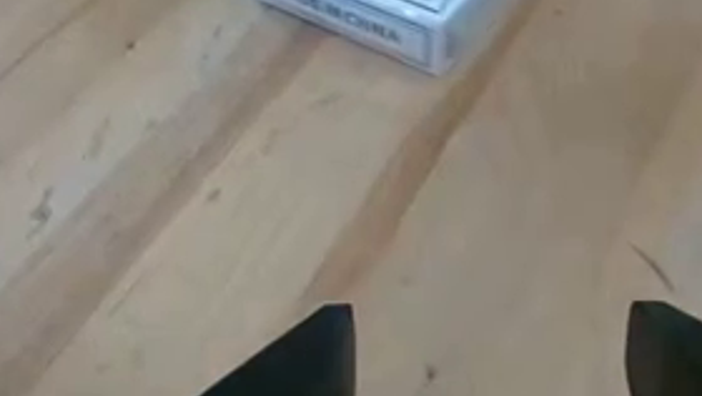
What is the depth value of pixel (204, 68)? [inches] Number only.

8.7

i need the depth for pixel (399, 56)
[inches] Number only.

8.4

Find the distance between pixel (412, 236) and the camera. [inches] Number only.

7.1

For pixel (635, 322) and pixel (216, 141), whose distance to the camera is larger?

pixel (216, 141)

